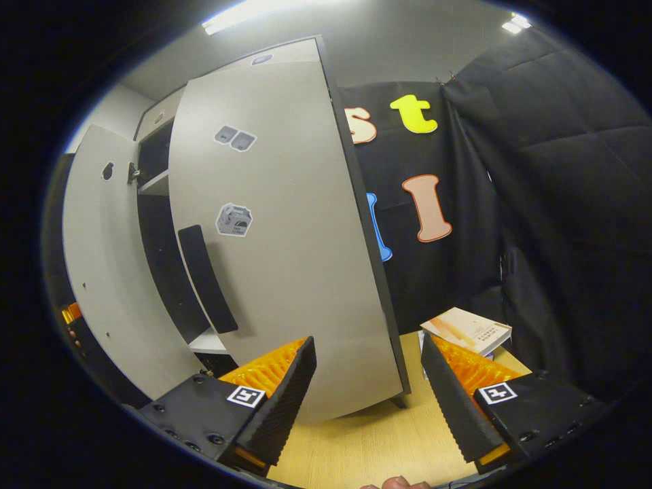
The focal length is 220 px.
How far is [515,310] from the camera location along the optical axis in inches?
24.09

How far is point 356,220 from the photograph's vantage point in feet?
0.952

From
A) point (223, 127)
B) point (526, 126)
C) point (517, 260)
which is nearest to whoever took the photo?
point (223, 127)

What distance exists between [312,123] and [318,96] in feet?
0.215

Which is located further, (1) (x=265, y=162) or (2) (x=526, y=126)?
(2) (x=526, y=126)

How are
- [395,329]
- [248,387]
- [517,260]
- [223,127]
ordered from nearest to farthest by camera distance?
[248,387]
[223,127]
[395,329]
[517,260]

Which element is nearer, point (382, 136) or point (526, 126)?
point (526, 126)

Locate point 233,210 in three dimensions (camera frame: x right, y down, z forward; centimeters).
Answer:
(-12.4, -4.9, 26.5)

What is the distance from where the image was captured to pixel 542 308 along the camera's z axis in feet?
1.613

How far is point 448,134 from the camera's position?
2.640ft

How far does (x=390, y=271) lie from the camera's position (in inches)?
30.80

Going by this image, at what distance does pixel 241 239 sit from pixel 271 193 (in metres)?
0.076

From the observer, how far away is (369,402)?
1.064 ft

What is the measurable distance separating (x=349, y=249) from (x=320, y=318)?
4.72 inches

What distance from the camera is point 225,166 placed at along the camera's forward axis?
10.11 inches

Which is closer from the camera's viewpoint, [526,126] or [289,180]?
[289,180]

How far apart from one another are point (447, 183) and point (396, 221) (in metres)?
0.330

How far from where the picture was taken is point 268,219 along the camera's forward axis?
0.274 m

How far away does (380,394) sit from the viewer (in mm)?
325

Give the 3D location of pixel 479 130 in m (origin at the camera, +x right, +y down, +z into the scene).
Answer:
(0.643, -0.594, 0.656)

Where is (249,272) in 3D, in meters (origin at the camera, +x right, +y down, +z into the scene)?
(-0.103, 0.040, 0.275)

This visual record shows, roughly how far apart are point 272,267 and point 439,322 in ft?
1.921

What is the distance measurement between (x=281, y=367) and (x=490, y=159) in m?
1.029
